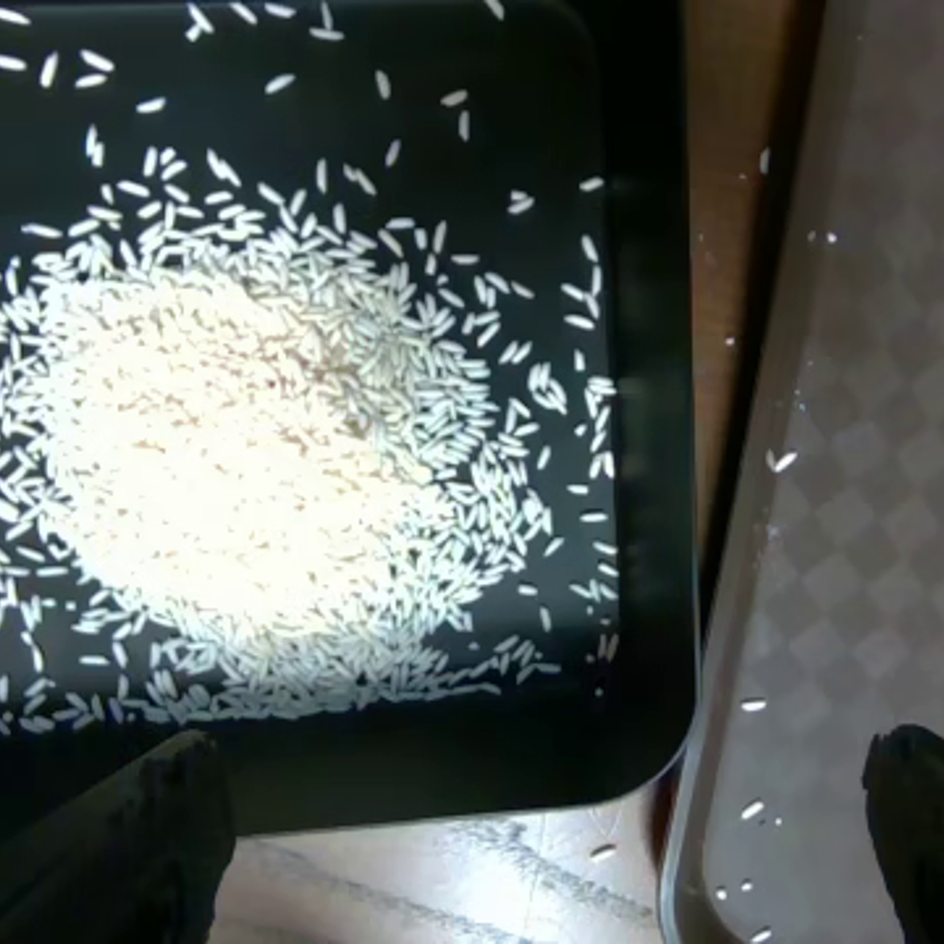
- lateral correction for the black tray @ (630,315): Right
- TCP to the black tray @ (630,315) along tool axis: 126 mm
